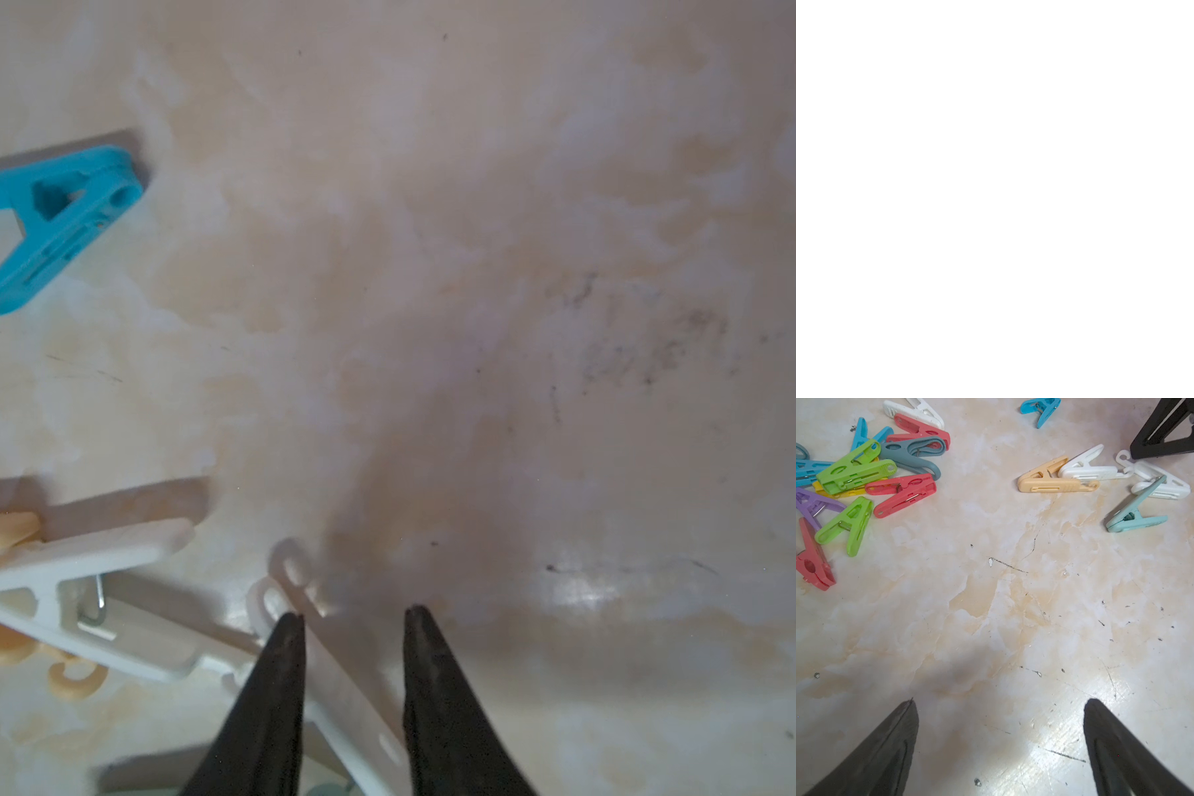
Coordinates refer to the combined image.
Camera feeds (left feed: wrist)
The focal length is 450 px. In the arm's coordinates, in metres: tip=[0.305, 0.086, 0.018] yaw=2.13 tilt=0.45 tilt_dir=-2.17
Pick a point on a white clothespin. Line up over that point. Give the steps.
White clothespin: pixel (344, 695)
Spot straight below the gripper: (370, 611)
Error right in the picture ≈ -0.005 m
Error up in the picture ≈ -0.015 m
Picture right, in the arm's axes = (cos(yaw), sin(yaw)) = (cos(2.13), sin(2.13)) = (-0.531, 0.848)
Picture up, in the arm's axes = (-sin(yaw), cos(yaw)) = (-0.848, -0.531)
Move = error right · picture right + error up · picture up = -0.005 · (-0.531, 0.848) + (-0.015) · (-0.848, -0.531) = (0.015, 0.004) m
Target = tip + move = (0.305, 0.086) + (0.015, 0.004) = (0.320, 0.090) m
Length of the move = √(0.015² + 0.004²) = 0.016 m
Already lined up (within 0.02 m)? 0.016 < 0.02, so yes
